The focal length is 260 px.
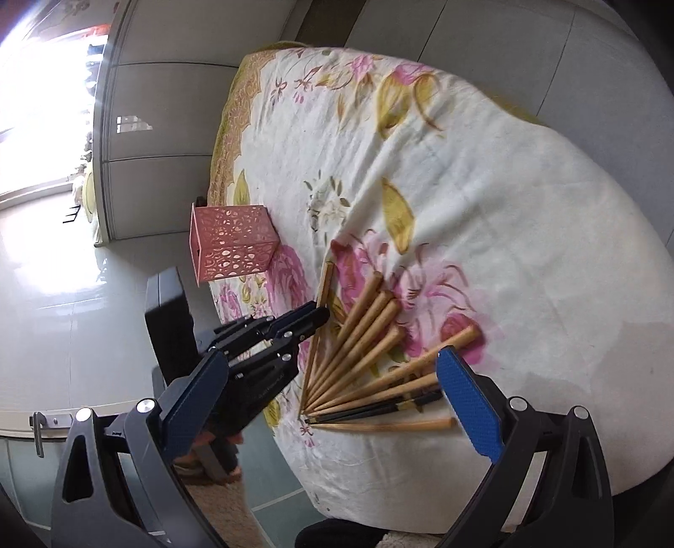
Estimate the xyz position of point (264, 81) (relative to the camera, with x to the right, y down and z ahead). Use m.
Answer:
(-0.103, -0.298, 0.299)

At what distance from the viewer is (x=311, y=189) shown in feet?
0.81

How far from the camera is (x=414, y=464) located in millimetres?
173

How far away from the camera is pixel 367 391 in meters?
0.21

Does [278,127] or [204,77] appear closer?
[278,127]

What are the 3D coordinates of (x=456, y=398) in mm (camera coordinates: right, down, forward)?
(52, 50, 92)

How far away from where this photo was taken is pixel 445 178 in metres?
0.13

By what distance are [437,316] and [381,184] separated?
9.6cm

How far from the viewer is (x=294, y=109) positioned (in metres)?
0.25

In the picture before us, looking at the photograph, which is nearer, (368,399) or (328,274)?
(368,399)

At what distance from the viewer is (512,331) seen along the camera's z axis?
11.0 centimetres

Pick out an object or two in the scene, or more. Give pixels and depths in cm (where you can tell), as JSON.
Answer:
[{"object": "pink perforated square holder", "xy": [231, 244], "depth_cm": 28.0}, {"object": "floral cloth", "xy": [484, 210], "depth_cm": 11.5}, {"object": "tiled floor", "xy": [63, 316]}]

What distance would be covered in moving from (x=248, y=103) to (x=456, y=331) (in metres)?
0.45

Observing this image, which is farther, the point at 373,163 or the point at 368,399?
the point at 368,399

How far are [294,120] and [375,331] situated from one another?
0.24 m

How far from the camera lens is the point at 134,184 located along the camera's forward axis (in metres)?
0.81

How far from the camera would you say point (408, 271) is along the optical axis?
0.17 m
